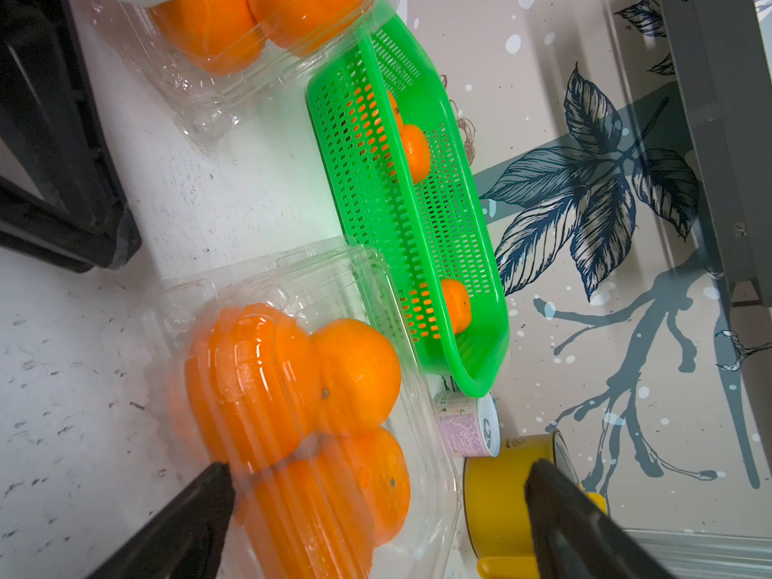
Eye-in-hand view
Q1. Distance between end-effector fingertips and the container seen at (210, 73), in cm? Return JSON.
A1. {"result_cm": 23.0}

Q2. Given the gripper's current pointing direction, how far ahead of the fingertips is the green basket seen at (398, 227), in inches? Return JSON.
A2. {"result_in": 9.1}

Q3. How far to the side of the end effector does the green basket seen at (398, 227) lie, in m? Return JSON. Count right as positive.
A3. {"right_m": 0.014}

